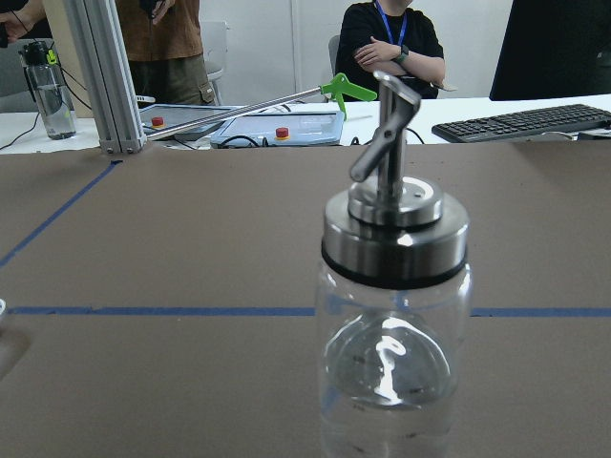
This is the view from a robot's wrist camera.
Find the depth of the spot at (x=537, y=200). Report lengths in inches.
Approximately 20.3 inches.

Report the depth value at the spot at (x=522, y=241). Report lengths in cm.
I'd estimate 43.9 centimetres.

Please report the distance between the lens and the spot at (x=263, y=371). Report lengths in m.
It's 0.308 metres away.

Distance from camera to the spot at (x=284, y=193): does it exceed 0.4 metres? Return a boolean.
True

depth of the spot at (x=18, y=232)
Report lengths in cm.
Looks like 50.2 centimetres.

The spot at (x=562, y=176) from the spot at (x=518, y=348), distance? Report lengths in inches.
Approximately 13.7 inches.

